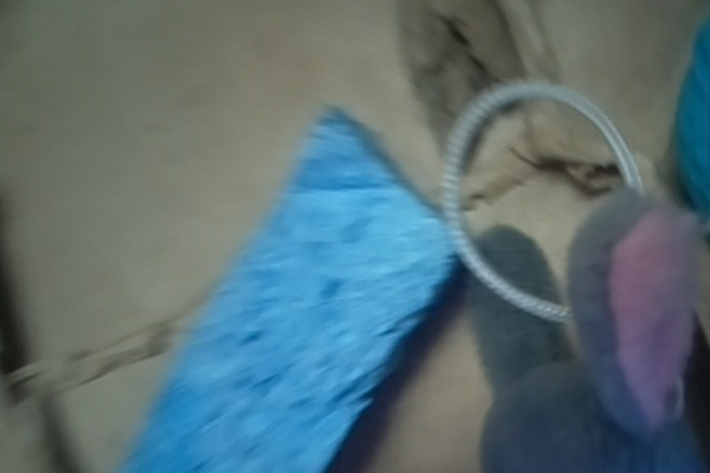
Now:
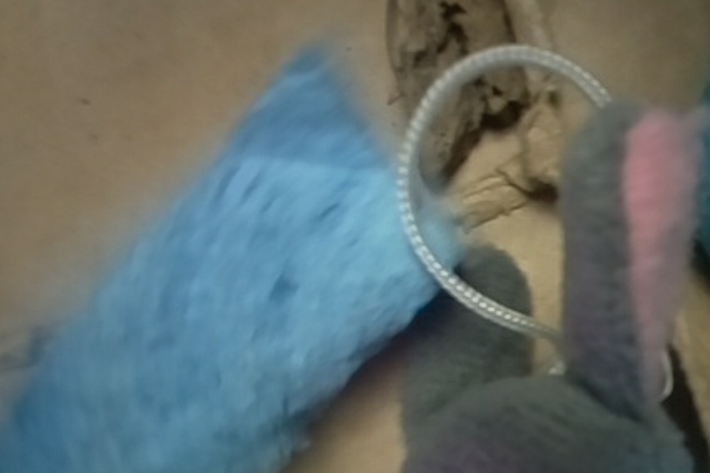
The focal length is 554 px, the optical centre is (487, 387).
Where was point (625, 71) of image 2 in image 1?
[623, 45]
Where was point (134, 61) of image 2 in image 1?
[193, 89]
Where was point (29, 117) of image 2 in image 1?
[114, 153]
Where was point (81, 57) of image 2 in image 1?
[144, 91]
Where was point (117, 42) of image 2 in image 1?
[173, 73]
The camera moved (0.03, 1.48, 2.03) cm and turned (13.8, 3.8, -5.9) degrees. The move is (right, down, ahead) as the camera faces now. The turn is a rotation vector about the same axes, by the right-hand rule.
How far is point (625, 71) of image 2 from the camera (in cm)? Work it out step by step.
Match in image 1: (623, 45)
Lens distortion: too large to triangulate
Depth by eye ≈ 7.7 cm
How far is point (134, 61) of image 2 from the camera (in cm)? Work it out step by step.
Match in image 1: (193, 89)
Lens distortion: too large to triangulate
Depth by eye ≈ 7.5 cm
